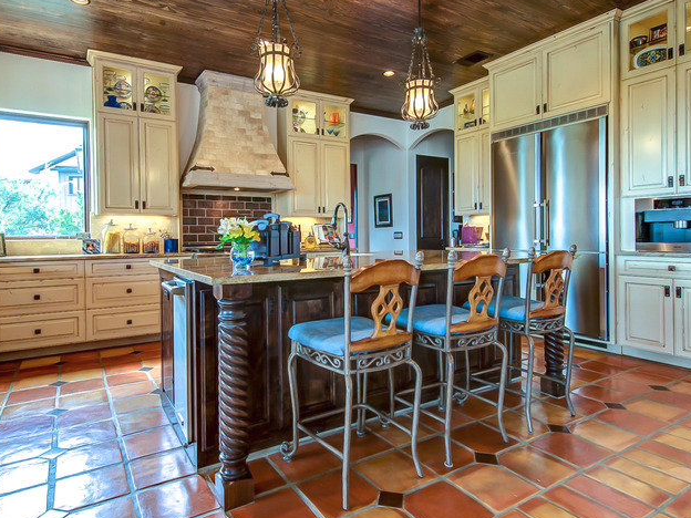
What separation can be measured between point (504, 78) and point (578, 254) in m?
2.07

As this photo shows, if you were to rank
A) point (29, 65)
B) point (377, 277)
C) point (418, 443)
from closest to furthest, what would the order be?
point (377, 277) → point (418, 443) → point (29, 65)

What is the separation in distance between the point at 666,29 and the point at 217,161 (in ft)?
14.0

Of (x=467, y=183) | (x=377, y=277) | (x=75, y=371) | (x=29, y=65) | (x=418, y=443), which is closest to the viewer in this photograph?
(x=377, y=277)

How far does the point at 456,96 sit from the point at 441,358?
160 inches

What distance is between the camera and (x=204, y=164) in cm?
443

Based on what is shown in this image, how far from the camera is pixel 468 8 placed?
11.7 feet

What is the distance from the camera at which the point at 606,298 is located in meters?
3.90

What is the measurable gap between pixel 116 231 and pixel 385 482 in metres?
3.79

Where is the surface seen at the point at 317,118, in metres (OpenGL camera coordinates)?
(-0.42, 1.92, -5.53)

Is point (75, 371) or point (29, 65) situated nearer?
point (75, 371)

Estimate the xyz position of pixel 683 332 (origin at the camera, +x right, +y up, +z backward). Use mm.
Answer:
(2633, -576, -3507)

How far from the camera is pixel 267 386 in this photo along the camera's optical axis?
2.03m

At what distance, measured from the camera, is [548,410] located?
2648mm

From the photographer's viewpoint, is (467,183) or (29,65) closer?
(29,65)

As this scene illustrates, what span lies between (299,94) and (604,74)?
3.30 meters

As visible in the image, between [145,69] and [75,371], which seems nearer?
[75,371]

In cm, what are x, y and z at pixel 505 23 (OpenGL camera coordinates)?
(145, 217, -389)

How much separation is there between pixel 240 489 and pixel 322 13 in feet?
11.8

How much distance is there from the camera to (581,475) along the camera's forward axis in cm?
194

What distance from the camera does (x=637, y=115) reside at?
3742mm

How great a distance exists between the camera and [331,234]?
5.78m

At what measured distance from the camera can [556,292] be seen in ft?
8.39
